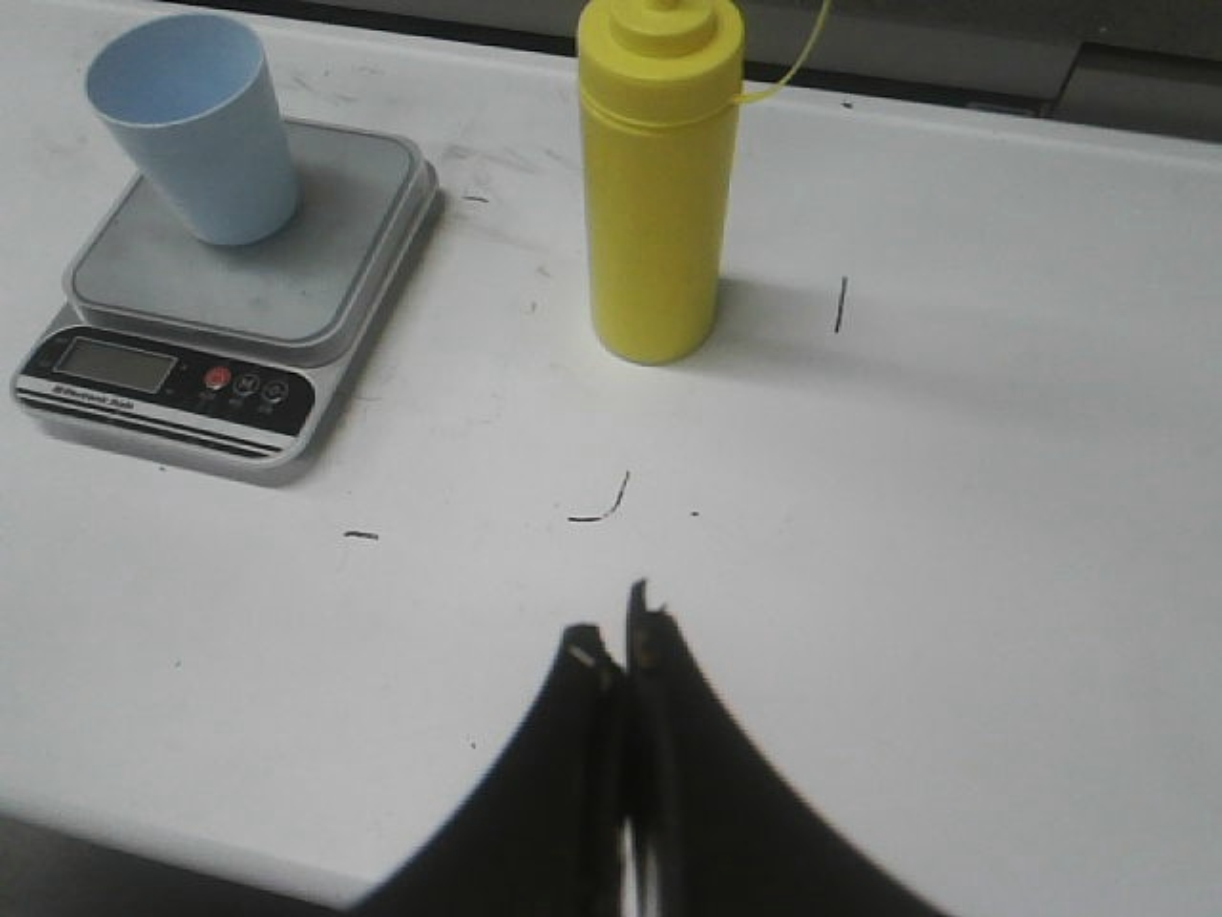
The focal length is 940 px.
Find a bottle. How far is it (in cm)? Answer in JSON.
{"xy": [659, 62], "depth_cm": 33.2}
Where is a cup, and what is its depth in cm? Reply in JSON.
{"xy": [180, 90], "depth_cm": 43.4}
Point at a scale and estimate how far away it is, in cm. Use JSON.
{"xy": [197, 354], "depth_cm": 44.4}
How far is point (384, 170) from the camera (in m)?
0.488
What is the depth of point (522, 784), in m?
0.078
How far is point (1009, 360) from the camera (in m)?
0.467
